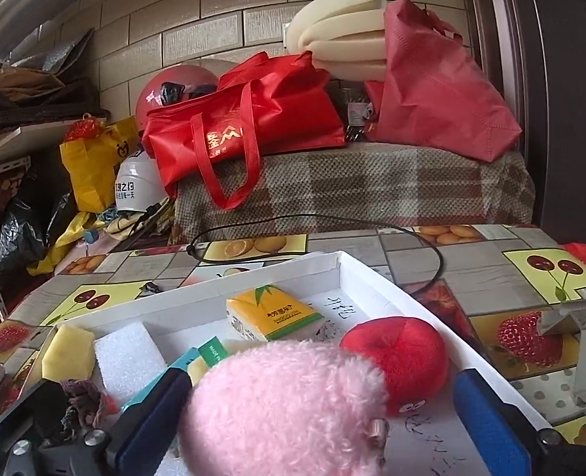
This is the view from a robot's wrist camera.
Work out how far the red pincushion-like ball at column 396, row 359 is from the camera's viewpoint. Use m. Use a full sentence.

The camera is separated from the red pincushion-like ball at column 396, row 359 by 0.15 metres.

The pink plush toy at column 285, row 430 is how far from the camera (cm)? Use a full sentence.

Along the camera's viewing axis, the pink plush toy at column 285, row 430 is 7 centimetres out.

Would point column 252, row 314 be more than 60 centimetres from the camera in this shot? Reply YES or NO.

NO.

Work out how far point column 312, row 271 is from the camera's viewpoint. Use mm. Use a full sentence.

The camera is separated from point column 312, row 271 by 297 millimetres.

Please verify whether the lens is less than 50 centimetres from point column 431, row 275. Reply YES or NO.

YES.

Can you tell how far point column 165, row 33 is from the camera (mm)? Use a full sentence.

Point column 165, row 33 has a depth from the camera of 802 millimetres.

